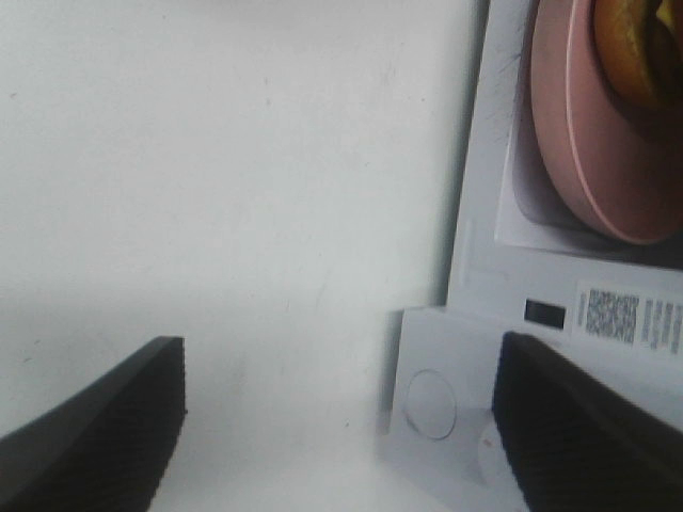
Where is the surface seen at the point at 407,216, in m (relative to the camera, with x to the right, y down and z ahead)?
(0.040, -0.012, 0.321)

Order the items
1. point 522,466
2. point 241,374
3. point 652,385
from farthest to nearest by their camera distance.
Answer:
1. point 241,374
2. point 652,385
3. point 522,466

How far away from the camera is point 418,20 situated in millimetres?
309

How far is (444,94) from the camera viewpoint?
0.33 metres

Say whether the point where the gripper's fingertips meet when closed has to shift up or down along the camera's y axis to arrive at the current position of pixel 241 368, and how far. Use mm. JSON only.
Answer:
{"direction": "down", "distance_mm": 35}

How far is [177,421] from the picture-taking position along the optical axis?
0.11 m

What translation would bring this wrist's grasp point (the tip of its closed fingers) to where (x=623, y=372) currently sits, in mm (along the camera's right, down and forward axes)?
(110, 22, 89)

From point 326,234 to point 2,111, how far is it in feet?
0.50

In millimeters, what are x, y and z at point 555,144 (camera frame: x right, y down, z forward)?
(109, -47, 274)

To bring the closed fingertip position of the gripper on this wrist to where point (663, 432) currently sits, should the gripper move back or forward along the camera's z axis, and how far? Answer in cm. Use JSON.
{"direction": "back", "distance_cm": 4.2}

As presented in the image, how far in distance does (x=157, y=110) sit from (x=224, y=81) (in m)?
0.03

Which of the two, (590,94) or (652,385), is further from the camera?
(590,94)

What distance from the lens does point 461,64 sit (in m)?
0.33

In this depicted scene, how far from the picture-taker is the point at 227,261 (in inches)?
10.02

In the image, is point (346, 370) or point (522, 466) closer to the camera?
point (522, 466)

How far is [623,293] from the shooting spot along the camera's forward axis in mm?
213

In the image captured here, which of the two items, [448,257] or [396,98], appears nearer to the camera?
[396,98]

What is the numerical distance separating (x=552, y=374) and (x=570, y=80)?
0.657 feet

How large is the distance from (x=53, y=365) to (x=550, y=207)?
0.894 ft

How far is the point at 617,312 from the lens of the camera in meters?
0.21

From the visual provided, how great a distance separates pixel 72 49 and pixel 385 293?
201mm

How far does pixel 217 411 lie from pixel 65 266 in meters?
0.10

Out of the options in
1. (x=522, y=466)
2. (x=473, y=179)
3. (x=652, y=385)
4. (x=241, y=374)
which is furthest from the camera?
(x=473, y=179)

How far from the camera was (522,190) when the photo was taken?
11.98 inches

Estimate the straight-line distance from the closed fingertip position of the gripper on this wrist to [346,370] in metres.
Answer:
0.19

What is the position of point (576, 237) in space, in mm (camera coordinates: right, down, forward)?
(152, 1, 346)

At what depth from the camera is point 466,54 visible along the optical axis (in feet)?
1.10
